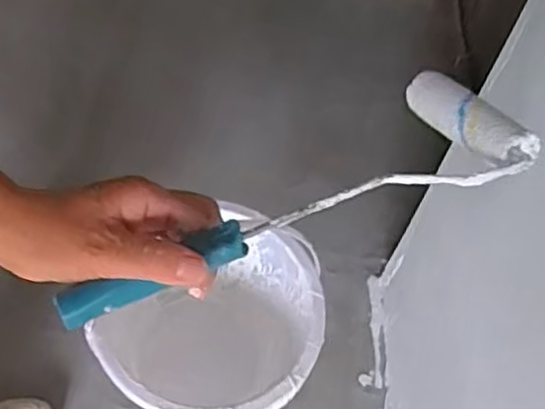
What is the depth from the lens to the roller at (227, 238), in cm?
39.6
